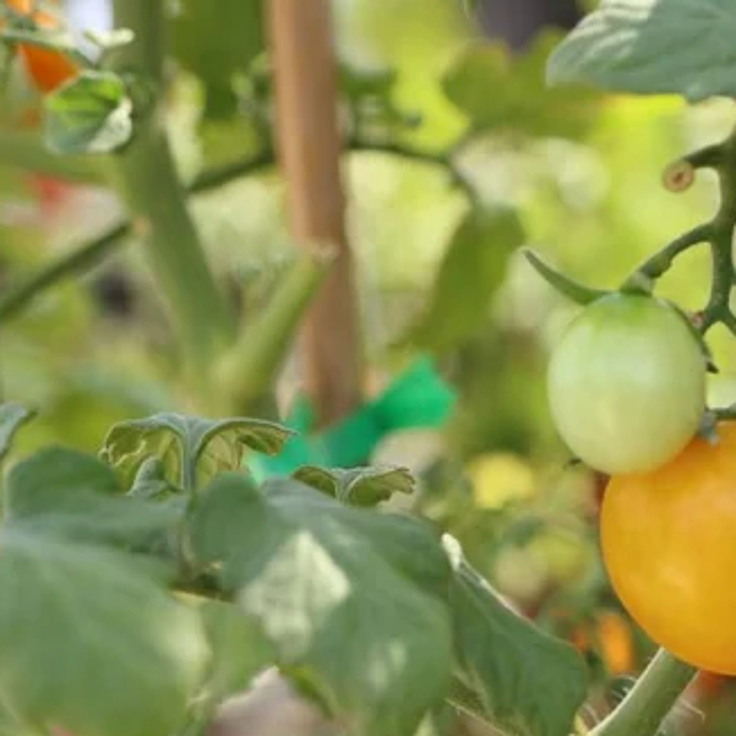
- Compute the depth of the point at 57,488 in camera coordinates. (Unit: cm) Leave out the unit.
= 32
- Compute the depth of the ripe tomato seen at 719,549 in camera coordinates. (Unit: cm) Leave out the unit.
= 34
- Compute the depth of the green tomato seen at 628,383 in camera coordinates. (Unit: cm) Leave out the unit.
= 33
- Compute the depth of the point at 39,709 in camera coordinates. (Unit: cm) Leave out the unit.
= 28
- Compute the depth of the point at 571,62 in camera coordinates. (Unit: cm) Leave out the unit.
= 31
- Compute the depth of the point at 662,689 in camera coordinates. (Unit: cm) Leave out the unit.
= 38
